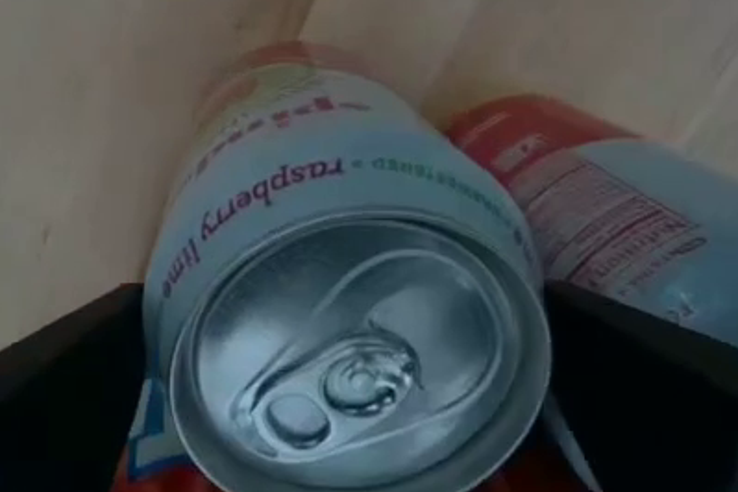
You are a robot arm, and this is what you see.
Packing a shelf left to right in the order shown in the photo, does the red can at (613, 221) go in after or before the white can at (344, 313)?
=> after
If the aim is to nudge the red can at (613, 221) so it ends up further from the white can at (344, 313), should the gripper contact the red can at (613, 221) on its left or right side from the camera's perspective?
=> left
